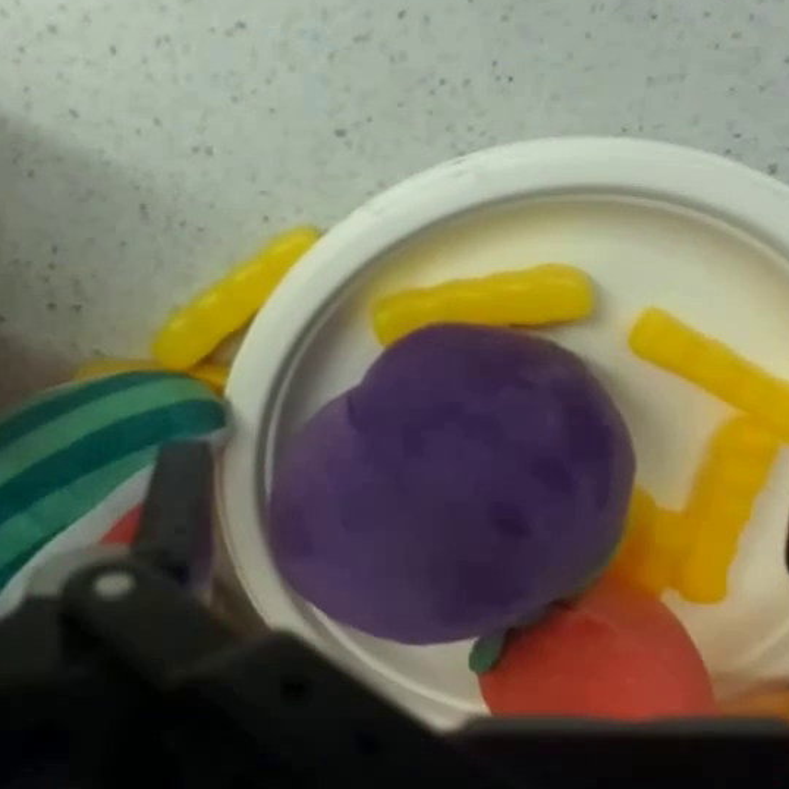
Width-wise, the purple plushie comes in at 8.3 cm.
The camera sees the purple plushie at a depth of 23.0 cm.
